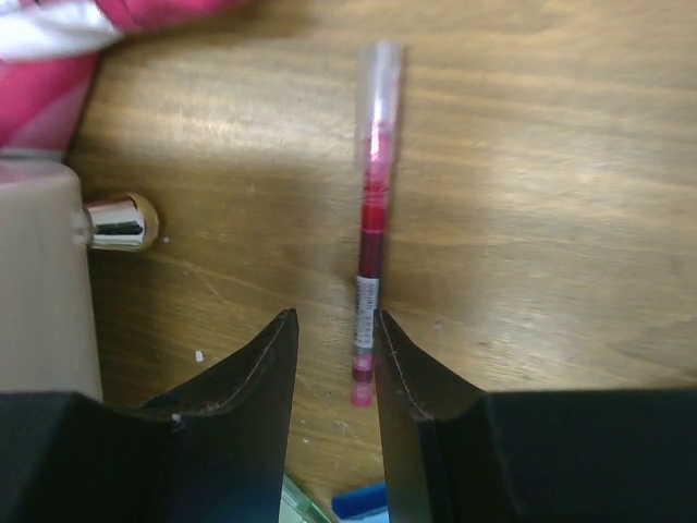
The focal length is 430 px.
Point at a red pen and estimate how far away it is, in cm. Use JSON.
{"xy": [381, 59], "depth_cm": 14.5}
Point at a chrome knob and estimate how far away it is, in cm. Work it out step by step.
Pixel: (122, 222)
Edges: (121, 195), (121, 250)
Apparent size = 250 - 195 = 55 px
Real size ~ 2.2 cm
Distance = focal length * real size / apparent size = 430 * 2.2 / 55 = 17.2 cm
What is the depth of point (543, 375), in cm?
16.9
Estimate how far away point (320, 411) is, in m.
0.197
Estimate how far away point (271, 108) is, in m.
0.164
